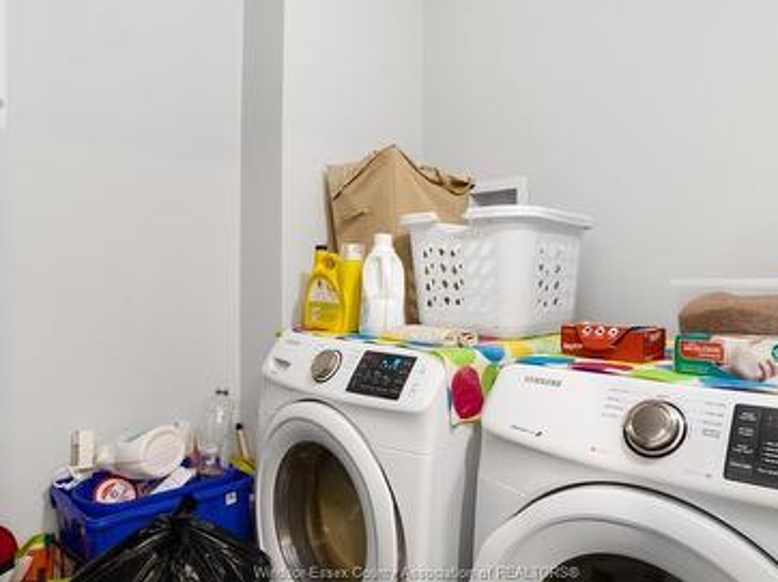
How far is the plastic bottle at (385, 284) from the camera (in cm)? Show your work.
Edge pixels: (382, 232), (382, 334)
Actual span ≈ 24.3 cm
Apparent span = 334 - 232 = 102 px
Focal length ≈ 540 px
Distance = focal length · actual span / apparent span = 540 · 24.3 / 102 = 128.6 cm
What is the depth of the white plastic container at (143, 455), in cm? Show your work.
Edge pixels: (98, 467), (189, 435)
Actual span ≈ 25.1 cm
Apparent span = √((189 - 98)² + (467 - 435)²) = 96 px
Distance = focal length · actual span / apparent span = 540 · 25.1 / 96 = 141.2 cm
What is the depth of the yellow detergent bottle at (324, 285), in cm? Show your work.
Edge pixels: (323, 247), (323, 332)
Actual span ≈ 21.8 cm
Apparent span = 332 - 247 = 85 px
Distance = focal length · actual span / apparent span = 540 · 21.8 / 85 = 138.5 cm
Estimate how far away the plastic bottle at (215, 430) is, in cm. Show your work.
Edge pixels: (217, 387), (213, 473)
Actual span ≈ 27.6 cm
Apparent span = √((217 - 213)² + (473 - 387)²) = 86 px
Distance = focal length · actual span / apparent span = 540 · 27.6 / 86 = 173.3 cm
